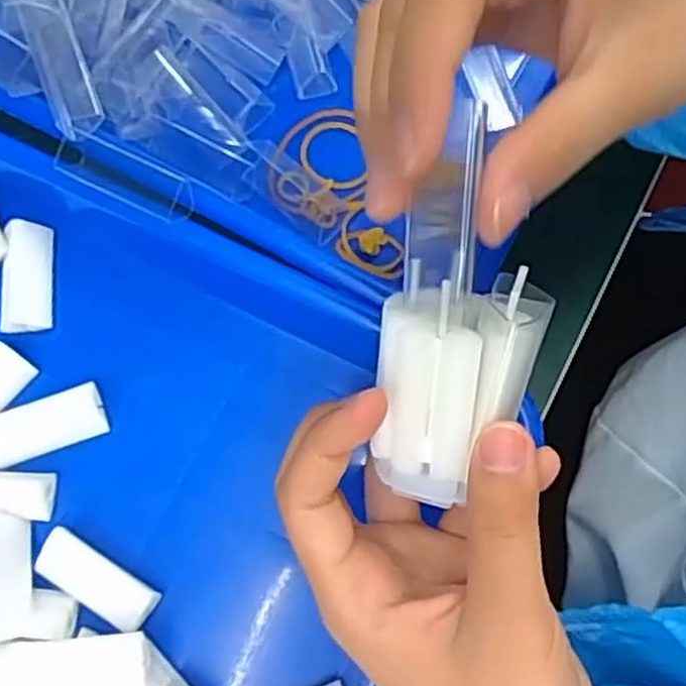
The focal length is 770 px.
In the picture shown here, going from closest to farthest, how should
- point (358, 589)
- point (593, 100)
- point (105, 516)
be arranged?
point (593, 100) < point (358, 589) < point (105, 516)

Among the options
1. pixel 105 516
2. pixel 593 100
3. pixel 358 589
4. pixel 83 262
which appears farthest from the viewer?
pixel 83 262

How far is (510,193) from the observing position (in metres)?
0.18

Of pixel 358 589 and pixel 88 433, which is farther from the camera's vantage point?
pixel 88 433

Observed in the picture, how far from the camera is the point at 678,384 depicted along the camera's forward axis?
0.36 meters

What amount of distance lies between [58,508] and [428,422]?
169 mm

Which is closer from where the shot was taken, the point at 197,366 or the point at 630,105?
the point at 630,105

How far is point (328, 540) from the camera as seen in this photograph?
21.9 cm

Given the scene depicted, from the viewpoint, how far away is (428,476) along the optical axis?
223mm

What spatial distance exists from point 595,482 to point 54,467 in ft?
0.84

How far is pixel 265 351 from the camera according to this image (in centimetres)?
32.8

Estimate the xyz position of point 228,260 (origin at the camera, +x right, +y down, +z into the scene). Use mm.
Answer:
(-46, -33, 316)

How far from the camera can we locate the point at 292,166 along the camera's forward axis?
1.133 feet

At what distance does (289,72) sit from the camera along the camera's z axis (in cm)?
36.2

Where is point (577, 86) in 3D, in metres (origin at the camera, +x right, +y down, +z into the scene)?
(0.058, -0.063, 0.189)

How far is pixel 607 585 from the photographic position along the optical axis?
14.18 inches

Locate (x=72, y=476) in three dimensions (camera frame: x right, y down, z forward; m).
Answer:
(-0.107, 0.053, 0.314)

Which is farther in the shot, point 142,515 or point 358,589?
point 142,515

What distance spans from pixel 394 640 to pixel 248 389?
13.7 cm

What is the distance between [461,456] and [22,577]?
0.18 m

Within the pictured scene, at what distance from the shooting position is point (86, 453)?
1.036 feet

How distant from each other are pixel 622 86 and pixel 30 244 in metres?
0.25

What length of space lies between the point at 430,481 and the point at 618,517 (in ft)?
0.62
